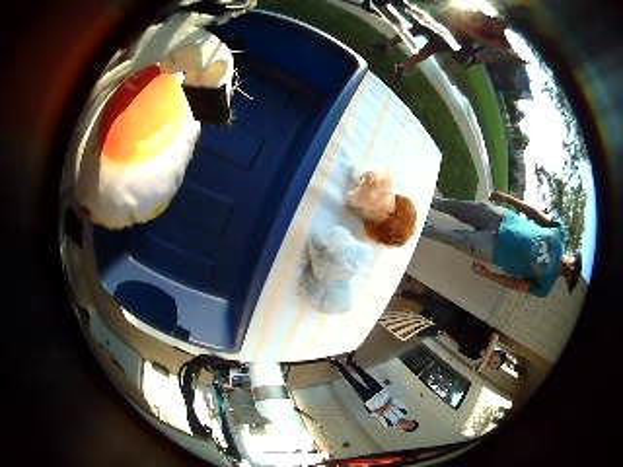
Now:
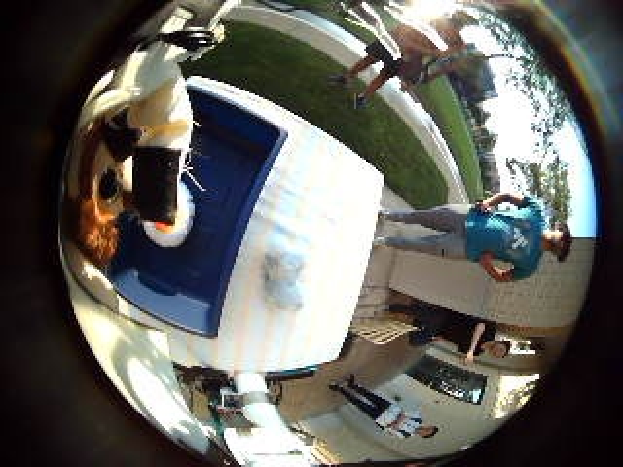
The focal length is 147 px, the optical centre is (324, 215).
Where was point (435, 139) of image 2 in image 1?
[471, 125]
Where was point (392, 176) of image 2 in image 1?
hidden
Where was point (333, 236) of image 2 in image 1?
hidden
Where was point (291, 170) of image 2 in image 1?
[351, 129]
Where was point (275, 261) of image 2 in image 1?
[328, 255]
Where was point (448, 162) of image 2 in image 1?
[481, 153]
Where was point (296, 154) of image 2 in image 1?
[359, 110]
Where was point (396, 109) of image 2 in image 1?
[435, 87]
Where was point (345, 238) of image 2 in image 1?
hidden
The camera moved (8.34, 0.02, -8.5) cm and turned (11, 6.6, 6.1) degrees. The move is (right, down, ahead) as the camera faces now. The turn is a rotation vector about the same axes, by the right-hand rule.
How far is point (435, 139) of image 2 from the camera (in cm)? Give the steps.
Same point in image 1: (471, 125)
Lens distortion: too large to triangulate
Depth ≈ 275.0 cm
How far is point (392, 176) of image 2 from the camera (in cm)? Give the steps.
Same point in image 1: hidden, so can't triangulate
Depth ≈ 174.7 cm
